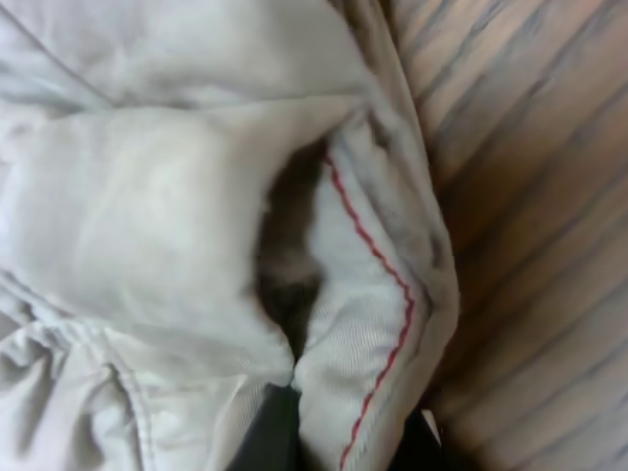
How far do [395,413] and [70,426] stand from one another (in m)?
0.121

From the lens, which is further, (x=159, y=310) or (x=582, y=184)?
(x=159, y=310)

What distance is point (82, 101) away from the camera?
0.140 meters

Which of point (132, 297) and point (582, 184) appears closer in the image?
point (582, 184)

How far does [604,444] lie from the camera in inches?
3.60

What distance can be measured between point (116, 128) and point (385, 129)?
0.078m

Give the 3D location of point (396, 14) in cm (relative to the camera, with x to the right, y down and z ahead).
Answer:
(1.7, -4.5, 9.4)

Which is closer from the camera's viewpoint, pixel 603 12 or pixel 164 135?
pixel 603 12

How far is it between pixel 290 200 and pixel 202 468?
0.269ft

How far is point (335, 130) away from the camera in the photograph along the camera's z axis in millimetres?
103

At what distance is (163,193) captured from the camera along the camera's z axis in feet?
0.411

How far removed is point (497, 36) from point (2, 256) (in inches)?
6.21

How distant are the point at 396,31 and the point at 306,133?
0.029 metres

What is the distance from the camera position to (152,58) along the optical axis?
0.124m

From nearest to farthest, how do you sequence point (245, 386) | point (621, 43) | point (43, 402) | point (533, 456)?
point (621, 43), point (533, 456), point (245, 386), point (43, 402)

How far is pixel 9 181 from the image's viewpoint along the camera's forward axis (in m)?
0.150

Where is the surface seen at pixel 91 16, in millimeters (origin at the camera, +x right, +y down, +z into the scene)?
(-59, -58, 127)

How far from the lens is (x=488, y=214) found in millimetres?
93

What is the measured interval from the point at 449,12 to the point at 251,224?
0.065 metres

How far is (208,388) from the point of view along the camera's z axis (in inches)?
5.14

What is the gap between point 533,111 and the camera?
8.6cm

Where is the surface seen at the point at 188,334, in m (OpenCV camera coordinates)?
(-0.034, 0.027, 0.127)

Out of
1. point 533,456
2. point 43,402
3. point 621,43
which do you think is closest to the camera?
point 621,43
